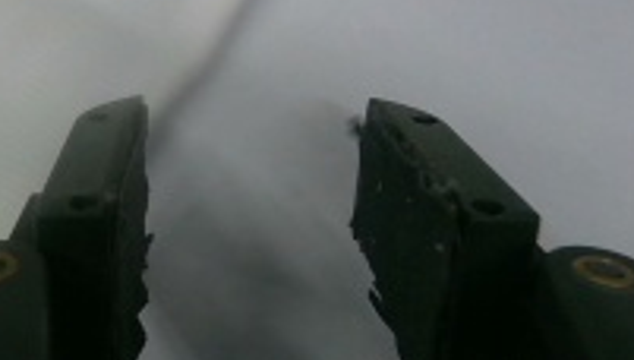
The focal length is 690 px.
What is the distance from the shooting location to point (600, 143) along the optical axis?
0.140 metres

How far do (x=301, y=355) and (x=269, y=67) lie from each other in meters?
0.052

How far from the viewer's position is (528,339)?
77 millimetres

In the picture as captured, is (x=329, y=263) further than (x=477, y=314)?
Yes

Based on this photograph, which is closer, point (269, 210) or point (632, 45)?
point (269, 210)

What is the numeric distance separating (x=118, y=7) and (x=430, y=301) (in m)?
0.084

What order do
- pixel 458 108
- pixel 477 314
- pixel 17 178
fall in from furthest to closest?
pixel 458 108
pixel 17 178
pixel 477 314

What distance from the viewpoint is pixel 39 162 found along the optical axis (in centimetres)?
11.4

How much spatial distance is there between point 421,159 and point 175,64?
0.060m

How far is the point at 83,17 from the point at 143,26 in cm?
1.2

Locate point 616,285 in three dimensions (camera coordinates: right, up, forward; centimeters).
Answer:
(2.8, -1.0, 7.3)

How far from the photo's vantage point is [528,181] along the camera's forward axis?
13.4cm

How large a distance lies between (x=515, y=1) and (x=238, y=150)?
6.7 cm

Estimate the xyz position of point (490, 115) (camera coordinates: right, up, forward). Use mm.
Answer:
(32, 12, 137)

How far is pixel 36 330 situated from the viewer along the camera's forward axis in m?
0.061

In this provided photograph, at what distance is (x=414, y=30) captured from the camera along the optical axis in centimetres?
14.0

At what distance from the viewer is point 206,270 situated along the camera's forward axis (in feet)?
0.376

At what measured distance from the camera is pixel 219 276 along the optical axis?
0.377ft

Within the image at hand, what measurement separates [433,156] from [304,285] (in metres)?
0.041

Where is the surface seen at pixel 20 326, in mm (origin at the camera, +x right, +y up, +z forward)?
(-27, -14, 61)

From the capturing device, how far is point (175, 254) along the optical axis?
11.4cm

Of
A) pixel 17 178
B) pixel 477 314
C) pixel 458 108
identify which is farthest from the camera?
pixel 458 108

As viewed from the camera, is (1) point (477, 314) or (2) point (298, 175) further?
(2) point (298, 175)
